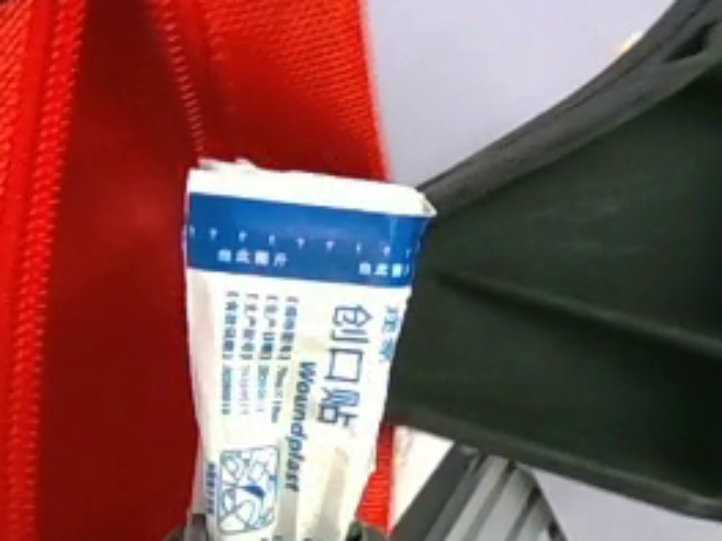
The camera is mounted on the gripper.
distance from the point at [391, 133] to the point at [462, 188] (inches)? A rough figure will do.
21 inches
Quick check: how far is the point at [330, 303] from the point at [374, 459] (inches)? A rough figure will do.
1 inch
distance the point at [374, 424] and the point at [341, 100]
In inches, please. A rough figure will do.
2 inches
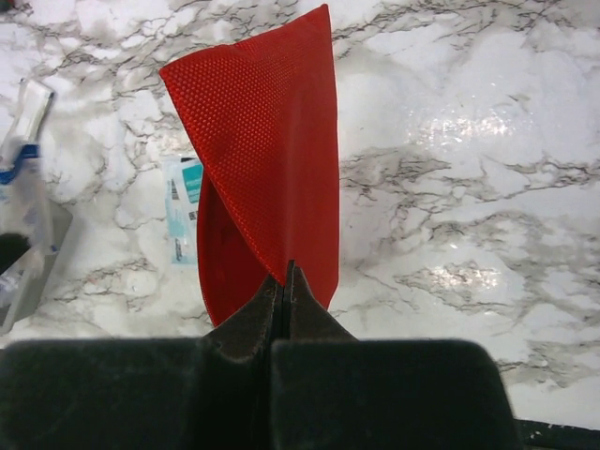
distance from the point at [560, 411] to the point at [50, 305] (inches)? A rough figure will do.
19 inches
Quick check: how far is the point at [37, 332] from the point at [342, 310] (inches)? A rough figure will do.
13 inches
distance the point at [569, 304] and the point at [152, 296]
In inches, please. A rough figure will do.
14 inches
